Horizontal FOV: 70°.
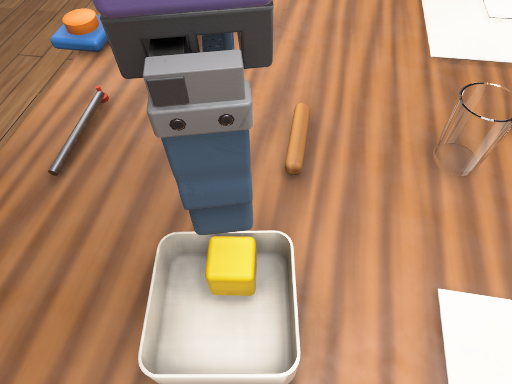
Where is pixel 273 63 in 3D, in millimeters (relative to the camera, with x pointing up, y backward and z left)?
(210, -600, -29)

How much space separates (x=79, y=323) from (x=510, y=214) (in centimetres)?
47.7

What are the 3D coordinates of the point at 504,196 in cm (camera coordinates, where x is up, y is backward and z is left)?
(-0.5, -43.3, -29.3)

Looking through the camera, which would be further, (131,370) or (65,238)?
(65,238)

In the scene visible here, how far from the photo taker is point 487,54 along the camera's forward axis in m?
0.591

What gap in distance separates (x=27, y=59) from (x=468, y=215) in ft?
7.168

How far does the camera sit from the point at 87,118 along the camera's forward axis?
0.516 metres

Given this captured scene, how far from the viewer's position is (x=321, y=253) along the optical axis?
0.397 meters

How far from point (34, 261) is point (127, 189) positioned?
0.126 meters

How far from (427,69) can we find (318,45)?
0.179m

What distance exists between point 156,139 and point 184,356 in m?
0.288

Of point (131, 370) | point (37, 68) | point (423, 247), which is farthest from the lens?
point (37, 68)

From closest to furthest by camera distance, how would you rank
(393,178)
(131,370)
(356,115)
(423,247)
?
(131,370) < (423,247) < (393,178) < (356,115)

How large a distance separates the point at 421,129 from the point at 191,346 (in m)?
0.400

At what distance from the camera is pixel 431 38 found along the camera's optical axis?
0.622 metres

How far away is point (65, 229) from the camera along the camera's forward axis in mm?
424

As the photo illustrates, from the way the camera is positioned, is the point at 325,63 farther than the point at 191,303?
Yes

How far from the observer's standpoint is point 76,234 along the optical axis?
0.419 m

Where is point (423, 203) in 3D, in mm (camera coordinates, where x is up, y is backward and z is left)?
(-13, -431, -196)

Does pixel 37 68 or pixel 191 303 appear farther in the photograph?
pixel 37 68

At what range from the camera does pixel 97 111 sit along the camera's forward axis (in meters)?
0.543

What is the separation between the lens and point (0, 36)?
2.048 meters

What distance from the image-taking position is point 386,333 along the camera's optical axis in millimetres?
346
